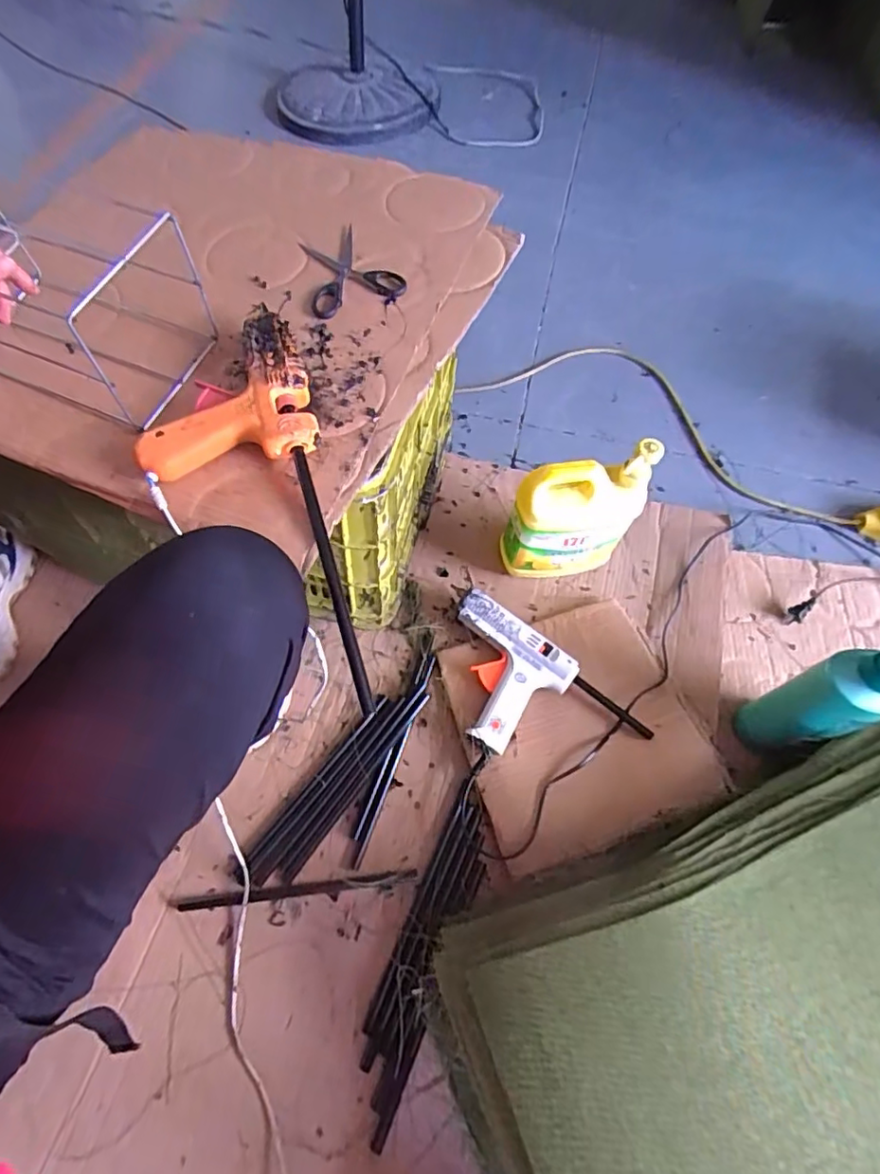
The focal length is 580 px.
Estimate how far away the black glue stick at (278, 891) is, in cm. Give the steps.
Opposite edges: (169, 906), (414, 878)
True size parallel to the image plane ≈ 27.6 cm
Apparent size = sqrt((414 - 169)^2 + (906 - 878)^2) = 247 px
Depth = focal length * true size / apparent size = 580 * 27.6 / 247 = 64.8 cm
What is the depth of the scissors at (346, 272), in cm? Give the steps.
Opposite edges: (310, 304), (406, 280)
True size parallel to the image plane ≈ 11.1 cm
Apparent size = sqrt((406 - 310)^2 + (304 - 280)^2) = 99 px
Depth = focal length * true size / apparent size = 580 * 11.1 / 99 = 65.0 cm
